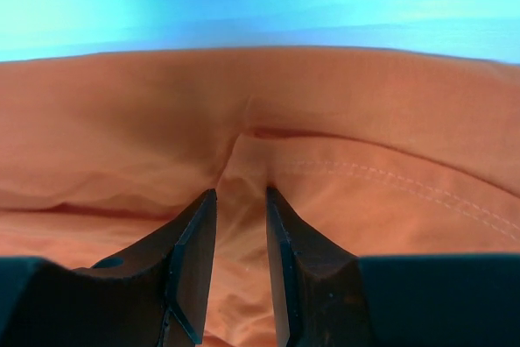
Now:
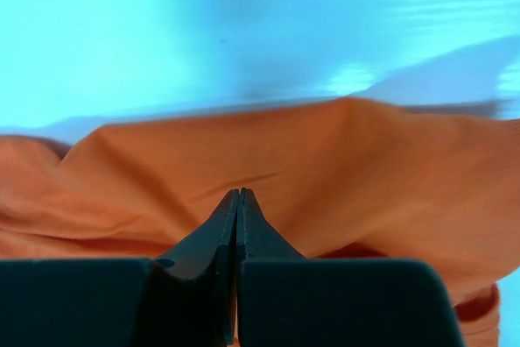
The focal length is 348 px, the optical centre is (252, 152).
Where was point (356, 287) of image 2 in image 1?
on the gripper
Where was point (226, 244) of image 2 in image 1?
on the gripper
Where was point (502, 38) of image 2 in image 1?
out of view
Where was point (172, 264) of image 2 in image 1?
on the gripper
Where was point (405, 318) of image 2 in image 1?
on the gripper
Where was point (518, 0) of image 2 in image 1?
out of view
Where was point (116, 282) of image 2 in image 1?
on the gripper
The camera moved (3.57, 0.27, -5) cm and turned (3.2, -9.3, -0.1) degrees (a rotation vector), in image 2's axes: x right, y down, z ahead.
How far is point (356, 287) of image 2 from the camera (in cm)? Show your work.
Match in image 1: it moves with the camera, so can't triangulate
Depth by eye ≈ 3.2 cm
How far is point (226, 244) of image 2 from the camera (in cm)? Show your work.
Match in image 1: it moves with the camera, so can't triangulate
Depth by eye ≈ 8.8 cm
